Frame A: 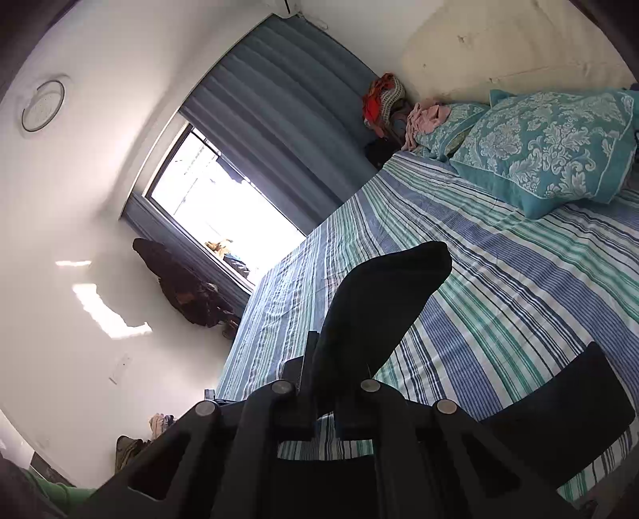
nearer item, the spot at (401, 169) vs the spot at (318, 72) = spot at (401, 169)
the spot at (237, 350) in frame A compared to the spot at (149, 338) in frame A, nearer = spot at (237, 350) in frame A
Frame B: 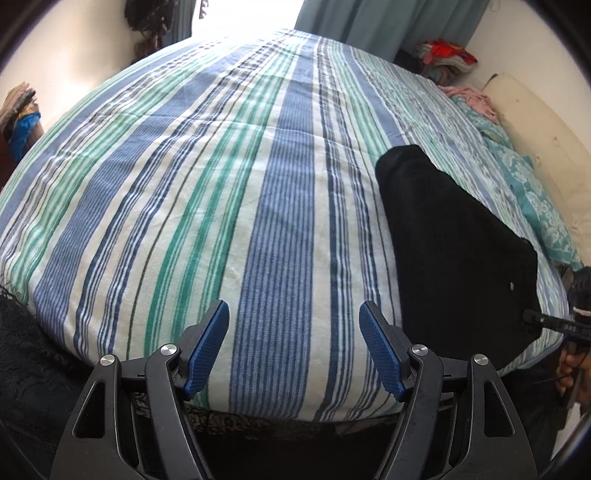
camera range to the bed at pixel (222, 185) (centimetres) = 21
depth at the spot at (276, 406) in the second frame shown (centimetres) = 13
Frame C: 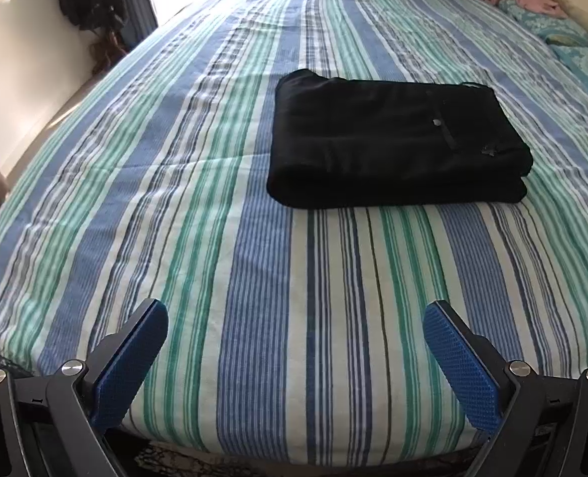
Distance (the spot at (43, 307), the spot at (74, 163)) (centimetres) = 27
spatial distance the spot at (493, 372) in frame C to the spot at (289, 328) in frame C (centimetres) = 18
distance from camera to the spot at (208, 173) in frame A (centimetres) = 298
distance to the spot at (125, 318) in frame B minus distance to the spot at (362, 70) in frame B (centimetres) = -57
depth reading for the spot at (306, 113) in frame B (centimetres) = 33
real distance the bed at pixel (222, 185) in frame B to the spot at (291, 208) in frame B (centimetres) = 7
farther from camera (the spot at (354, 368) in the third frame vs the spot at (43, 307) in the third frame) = spot at (43, 307) in the third frame
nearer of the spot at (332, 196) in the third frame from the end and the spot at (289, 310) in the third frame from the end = spot at (289, 310) in the third frame from the end
